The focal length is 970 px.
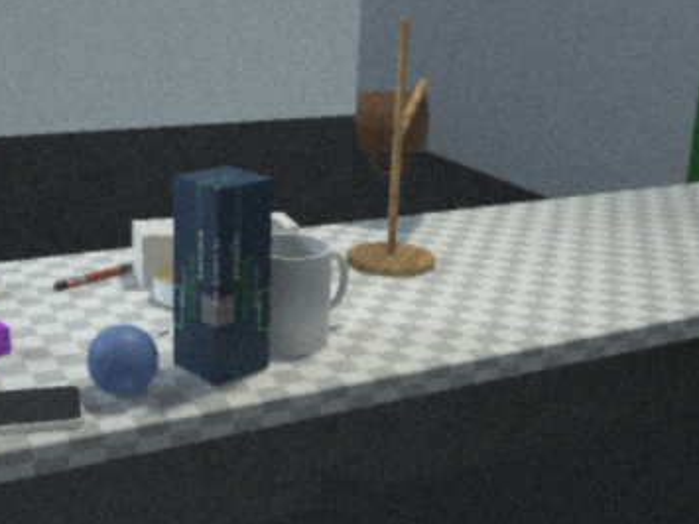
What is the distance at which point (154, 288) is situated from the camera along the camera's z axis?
3.834 ft

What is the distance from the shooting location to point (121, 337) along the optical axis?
33.95 inches

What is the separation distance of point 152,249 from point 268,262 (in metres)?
0.272

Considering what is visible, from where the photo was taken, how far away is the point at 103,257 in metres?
1.282

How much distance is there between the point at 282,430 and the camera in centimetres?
218.1

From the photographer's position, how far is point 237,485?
1948mm

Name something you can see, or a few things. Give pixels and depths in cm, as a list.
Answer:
- mug (302, 292): 98.5 cm

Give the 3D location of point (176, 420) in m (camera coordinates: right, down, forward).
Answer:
(-0.155, 0.141, 0.858)

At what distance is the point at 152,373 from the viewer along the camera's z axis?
2.879ft

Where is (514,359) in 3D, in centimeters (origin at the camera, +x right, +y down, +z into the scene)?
(17.3, 10.3, 105.2)

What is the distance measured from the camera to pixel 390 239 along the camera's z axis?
129.9 cm

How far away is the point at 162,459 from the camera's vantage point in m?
2.023
